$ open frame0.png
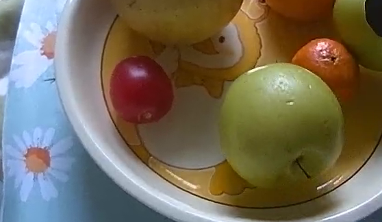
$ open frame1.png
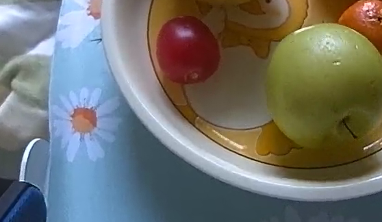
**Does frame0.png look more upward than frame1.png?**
yes

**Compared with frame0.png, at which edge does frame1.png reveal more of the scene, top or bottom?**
bottom

